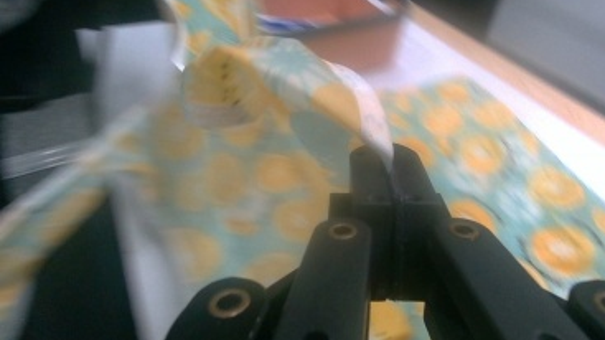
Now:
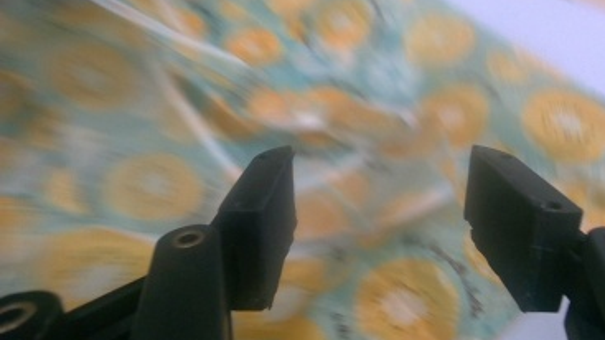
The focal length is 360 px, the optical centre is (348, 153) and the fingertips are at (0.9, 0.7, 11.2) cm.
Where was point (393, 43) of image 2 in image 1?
[519, 180]
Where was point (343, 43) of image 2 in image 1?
[481, 170]
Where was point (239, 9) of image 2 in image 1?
[402, 120]
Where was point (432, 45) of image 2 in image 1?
[550, 191]
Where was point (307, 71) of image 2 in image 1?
[455, 184]
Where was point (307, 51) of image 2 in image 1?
[453, 168]
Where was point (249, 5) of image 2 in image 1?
[409, 120]
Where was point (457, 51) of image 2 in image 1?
[570, 202]
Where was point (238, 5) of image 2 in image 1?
[400, 117]
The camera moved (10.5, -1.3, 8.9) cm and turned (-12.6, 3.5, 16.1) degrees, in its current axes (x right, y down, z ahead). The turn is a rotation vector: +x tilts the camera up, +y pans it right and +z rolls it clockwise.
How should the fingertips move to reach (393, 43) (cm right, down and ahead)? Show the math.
In image 1: (519, 180)
Lens distortion: small
Without the rotation = (519, 180) rotated by (12.6, -3.5, -16.1) degrees = (486, 56)
Disparity in x = 486 − 393 = 93 px
Pixels from centre = 486 − 348 = 138 px
Depth = (focal length × move right − pixels from centre × move ahead) / disparity = (360 × 10.5 − 138 × 8.9) / 93 = (3780 − 1228.2) / 93 = 2551.8 / 93 = 27.4 cm
Right of the camera = (x − centre x) × depth / focal length = (393 − 348) × 27.4 / 360 = 3.4 cm
Down from the camera = (y − centre y) × depth / focal length = (43 − 153) × 27.4 / 360 = -8.4 cm
Offset = (right, down, depth) − fingertips = (3.4, -8.4, 27.4) − (0.9, 0.7, 11.2) = (2.5, -9.1, 16.2) cm
If I closed now, would that point be between the fingertips? no
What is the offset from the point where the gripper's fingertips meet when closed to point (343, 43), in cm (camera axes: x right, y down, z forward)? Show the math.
In image 1: (481, 170)
Lens distortion: small
Without the rotation = (481, 170) rotated by (12.6, -3.5, -16.1) degrees = (448, 57)
Disparity in x = 448 − 343 = 105 px
Pixels from centre = 448 − 348 = 100 px
Depth = (focal length × move right − pixels from centre × move ahead) / disparity = (360 × 10.5 − 100 × 8.9) / 105 = (3780 − 890) / 105 = 2890 / 105 = 27.5 cm
Right of the camera = (x − centre x) × depth / focal length = (343 − 348) × 27.5 / 360 = -0.4 cm
Down from the camera = (y − centre y) × depth / focal length = (43 − 153) × 27.5 / 360 = -8.4 cm
Offset = (right, down, depth) − fingertips = (-0.4, -8.4, 27.5) − (0.9, 0.7, 11.2) = (-1.3, -9.1, 16.3) cm
If I closed now, would that point be between the fingertips? no
